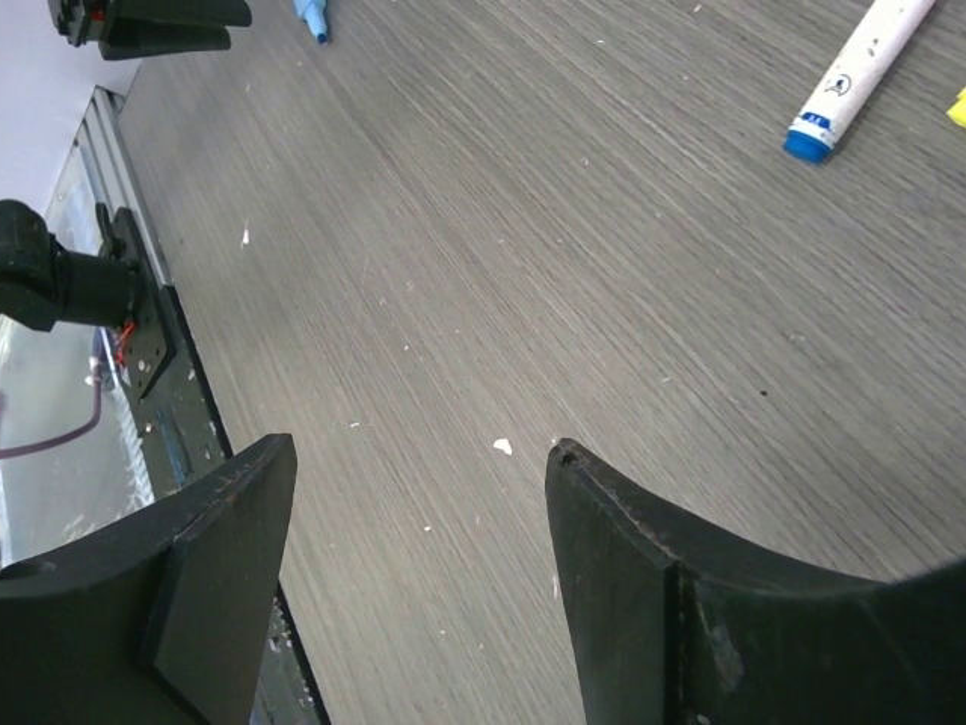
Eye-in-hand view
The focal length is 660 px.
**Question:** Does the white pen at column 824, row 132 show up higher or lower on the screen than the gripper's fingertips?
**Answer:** higher

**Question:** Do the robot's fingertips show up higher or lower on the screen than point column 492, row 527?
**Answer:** higher

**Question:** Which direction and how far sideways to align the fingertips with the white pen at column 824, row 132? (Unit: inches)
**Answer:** right 5.2

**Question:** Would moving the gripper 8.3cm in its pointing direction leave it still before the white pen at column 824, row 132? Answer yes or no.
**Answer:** yes

